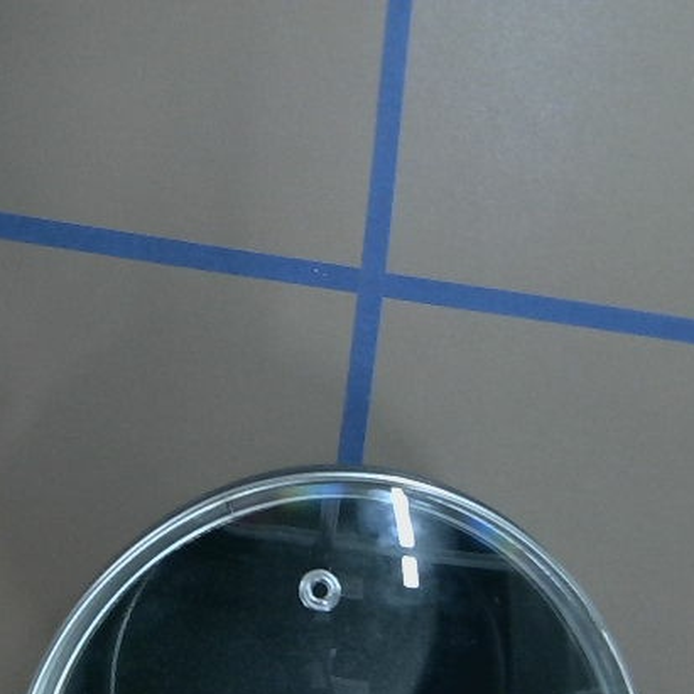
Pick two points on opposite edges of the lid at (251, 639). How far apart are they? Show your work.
True size ≈ 15.7 cm
Opposite edges: (54, 639), (612, 639)
Size in the image = 612 - 54 = 558 px
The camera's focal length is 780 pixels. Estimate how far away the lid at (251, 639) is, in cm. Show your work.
Distance from the camera = focal length * true size / size in the image = 780 * 15.7 / 558 = 21.9 cm
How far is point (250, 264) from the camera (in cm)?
30.7
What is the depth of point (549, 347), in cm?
31.8
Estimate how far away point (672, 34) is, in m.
0.33
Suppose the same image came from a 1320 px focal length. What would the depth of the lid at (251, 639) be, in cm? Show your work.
Distance from the camera = focal length * true size / size in the image = 1320 * 15.7 / 558 = 37.1 cm
